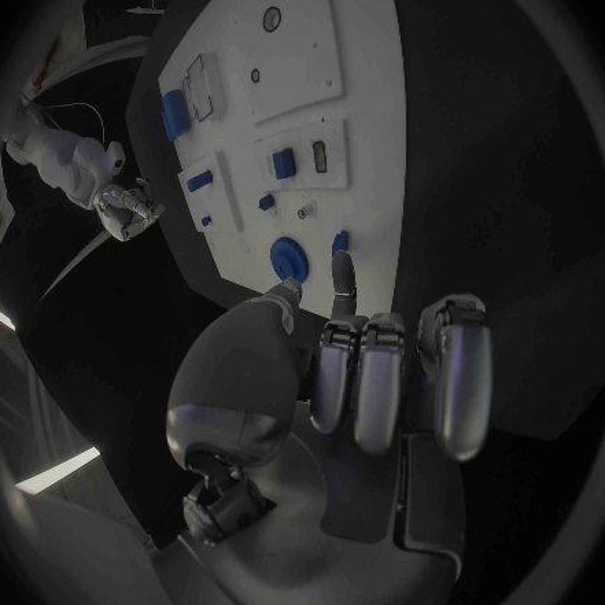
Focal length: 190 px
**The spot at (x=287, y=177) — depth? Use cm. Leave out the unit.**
16.0

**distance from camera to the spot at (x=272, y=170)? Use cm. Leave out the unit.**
18.0

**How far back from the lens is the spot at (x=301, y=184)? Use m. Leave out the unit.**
0.173

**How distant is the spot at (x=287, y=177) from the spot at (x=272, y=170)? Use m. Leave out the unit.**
0.034

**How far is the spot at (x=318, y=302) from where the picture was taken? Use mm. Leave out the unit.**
266

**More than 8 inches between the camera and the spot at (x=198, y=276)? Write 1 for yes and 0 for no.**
1

